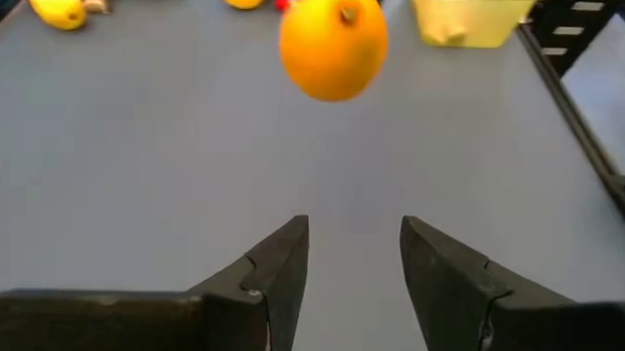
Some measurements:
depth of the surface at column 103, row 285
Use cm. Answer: 25.0
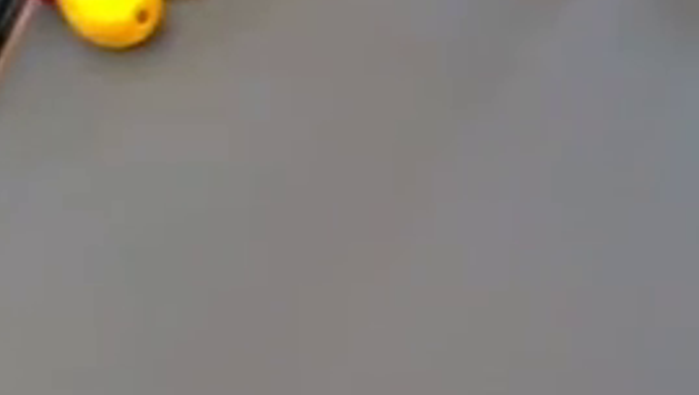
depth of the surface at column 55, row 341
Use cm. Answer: 35.9
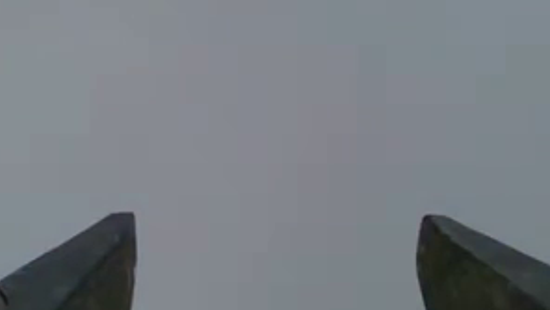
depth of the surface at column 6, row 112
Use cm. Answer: 34.1
